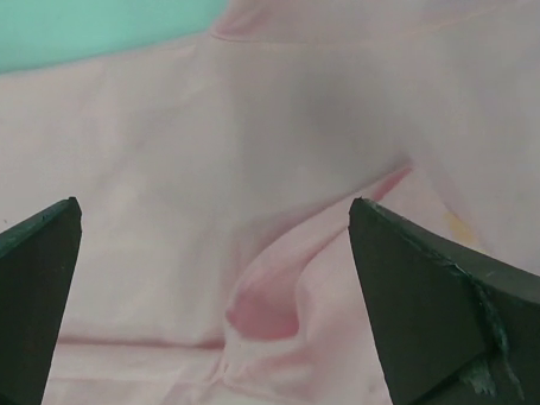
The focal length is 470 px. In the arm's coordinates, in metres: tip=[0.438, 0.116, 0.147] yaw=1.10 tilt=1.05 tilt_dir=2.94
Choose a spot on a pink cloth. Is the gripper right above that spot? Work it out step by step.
Pink cloth: at (398, 26)
Going straight down, the gripper lands at: (311, 201)
Offset right in the image ≈ 0.053 m
Offset up in the image ≈ 0.097 m
Image right, in the arm's axes = (cos(yaw), sin(yaw)) = (cos(1.10), sin(1.10)) = (0.454, 0.891)
Image up, in the arm's axes = (-sin(yaw), cos(yaw)) = (-0.891, 0.454)
Move = offset right × image right + offset up × image up = 0.053 × (0.454, 0.891) + 0.097 × (-0.891, 0.454) = (-0.062, 0.091) m
New position = tip + move = (0.438, 0.116) + (-0.062, 0.091) = (0.376, 0.207) m
Distance to move = √((-0.062)² + 0.091²) = 0.110 m
Lined up (within 0.02 m)? 0.110 ≥ 0.02, so no
